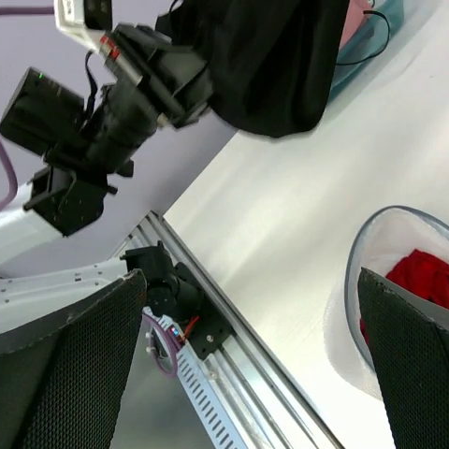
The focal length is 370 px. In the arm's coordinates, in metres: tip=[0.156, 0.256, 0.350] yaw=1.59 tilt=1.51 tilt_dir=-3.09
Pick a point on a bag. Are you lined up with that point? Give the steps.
Bag: pixel (269, 50)
Where the gripper would land, going straight down: (424, 404)
Offset right in the image ~ 0.010 m (as if seen from straight overhead; perspective puts the point's pixel left of the landing spot)
Offset up in the image ~ 0.187 m
Image right, in the arm's axes = (cos(yaw), sin(yaw)) = (cos(1.59), sin(1.59)) = (-0.019, 1.000)
Image up, in the arm's axes = (-sin(yaw), cos(yaw)) = (-1.000, -0.019)
Move = offset right * image right + offset up * image up = 0.010 * (-0.019, 1.000) + 0.187 * (-1.000, -0.019) = (-0.187, 0.006) m
Target = tip + move = (0.156, 0.256) + (-0.187, 0.006) = (-0.031, 0.262) m
Length of the move = sqrt((-0.187)**2 + 0.006**2) = 0.187 m
Lined up (within 0.02 m)? 0.187 >= 0.02, so no
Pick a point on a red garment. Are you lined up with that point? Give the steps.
Red garment: pixel (421, 273)
Where the gripper would land, going straight down: (424, 404)
Offset right in the image ~ 0.040 m
Offset up in the image ~ 0.121 m
Image right, in the arm's axes = (cos(yaw), sin(yaw)) = (cos(1.59), sin(1.59)) = (-0.019, 1.000)
Image up, in the arm's axes = (-sin(yaw), cos(yaw)) = (-1.000, -0.019)
Move = offset right * image right + offset up * image up = 0.040 * (-0.019, 1.000) + 0.121 * (-1.000, -0.019) = (-0.122, 0.038) m
Target = tip + move = (0.156, 0.256) + (-0.122, 0.038) = (0.034, 0.294) m
Length of the move = sqrt((-0.122)**2 + 0.038**2) = 0.128 m
Lined up (within 0.02 m)? 0.128 >= 0.02, so no
